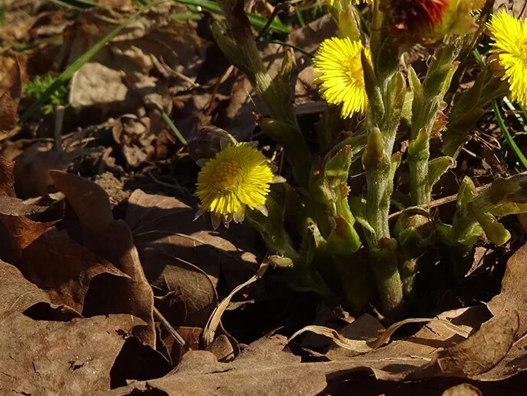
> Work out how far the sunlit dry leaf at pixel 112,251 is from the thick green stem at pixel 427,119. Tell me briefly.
Just about 7.8 centimeters.
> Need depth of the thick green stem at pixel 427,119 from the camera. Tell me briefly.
18.1 centimeters or so.
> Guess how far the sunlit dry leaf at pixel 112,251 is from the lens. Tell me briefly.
Roughly 19.7 centimeters from the viewpoint.
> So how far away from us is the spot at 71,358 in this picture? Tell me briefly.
17.6 centimeters or so.
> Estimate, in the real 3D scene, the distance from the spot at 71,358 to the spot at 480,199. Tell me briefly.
roughly 8.9 centimeters
